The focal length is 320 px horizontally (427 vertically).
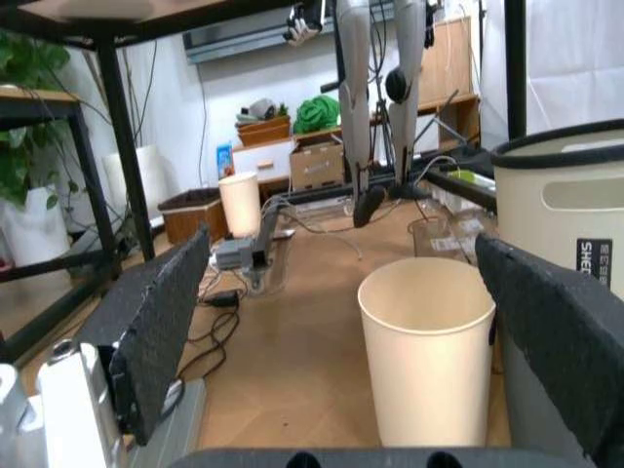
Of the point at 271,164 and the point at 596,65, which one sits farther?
the point at 271,164

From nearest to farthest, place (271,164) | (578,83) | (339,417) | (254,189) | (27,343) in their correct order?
1. (339,417)
2. (27,343)
3. (578,83)
4. (254,189)
5. (271,164)

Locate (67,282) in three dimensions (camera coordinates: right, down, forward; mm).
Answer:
(-1446, 204, 1868)

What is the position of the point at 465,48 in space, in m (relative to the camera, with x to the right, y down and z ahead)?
(1.096, -0.994, 2.208)

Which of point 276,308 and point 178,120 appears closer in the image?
point 276,308

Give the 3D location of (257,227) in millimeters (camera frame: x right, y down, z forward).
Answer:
(-330, -43, 2016)

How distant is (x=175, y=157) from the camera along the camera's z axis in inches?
105.42

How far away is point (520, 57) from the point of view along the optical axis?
0.876 m

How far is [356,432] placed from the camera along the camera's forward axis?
27.10 inches

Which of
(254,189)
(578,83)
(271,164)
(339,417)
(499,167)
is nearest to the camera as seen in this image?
(499,167)

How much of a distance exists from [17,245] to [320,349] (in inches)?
100.48

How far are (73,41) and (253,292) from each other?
2.793ft

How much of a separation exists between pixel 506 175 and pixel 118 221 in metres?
2.271

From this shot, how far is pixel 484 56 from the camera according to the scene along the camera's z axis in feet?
6.970

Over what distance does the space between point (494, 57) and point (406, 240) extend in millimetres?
1247

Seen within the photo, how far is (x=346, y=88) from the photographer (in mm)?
1105

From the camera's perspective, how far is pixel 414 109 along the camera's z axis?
1.232 metres

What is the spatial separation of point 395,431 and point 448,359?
0.151 meters

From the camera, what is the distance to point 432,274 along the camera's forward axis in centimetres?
64.6

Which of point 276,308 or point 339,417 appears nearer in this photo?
point 339,417

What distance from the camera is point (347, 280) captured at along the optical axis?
128.9cm

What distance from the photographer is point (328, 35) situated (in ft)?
8.080

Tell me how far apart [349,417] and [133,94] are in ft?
8.548
